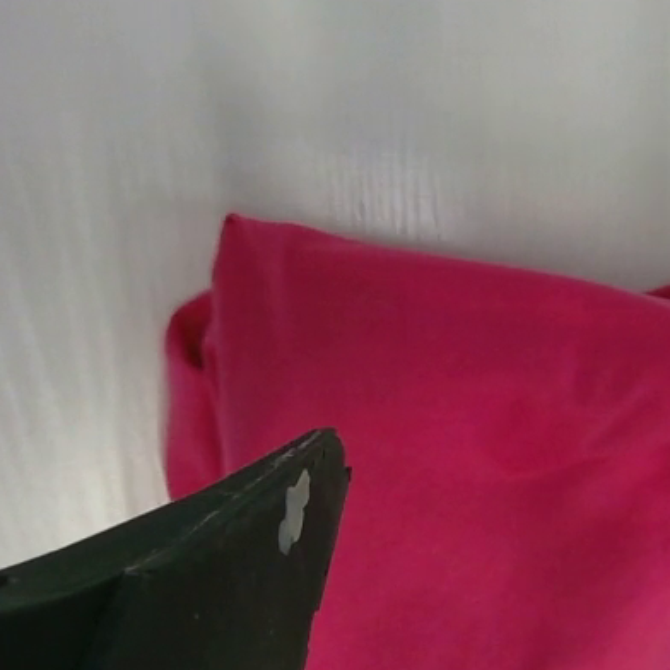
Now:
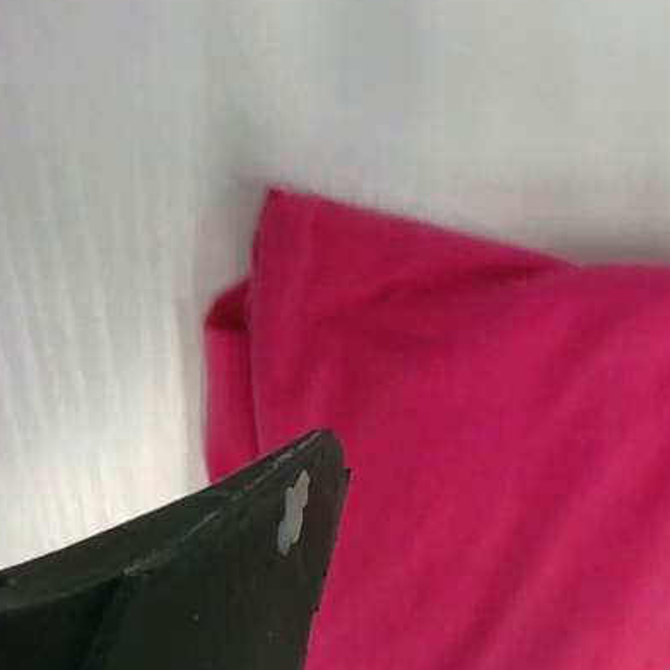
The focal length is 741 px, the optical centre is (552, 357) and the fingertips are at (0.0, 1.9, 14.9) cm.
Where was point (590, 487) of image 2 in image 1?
[582, 500]
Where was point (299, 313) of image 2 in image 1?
[267, 337]
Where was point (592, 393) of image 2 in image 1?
[580, 407]
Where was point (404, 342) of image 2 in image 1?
[379, 362]
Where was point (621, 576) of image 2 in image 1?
[617, 589]
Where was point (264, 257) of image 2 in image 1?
[224, 282]
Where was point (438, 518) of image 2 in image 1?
[422, 536]
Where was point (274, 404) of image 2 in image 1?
[241, 426]
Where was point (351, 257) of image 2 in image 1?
[321, 279]
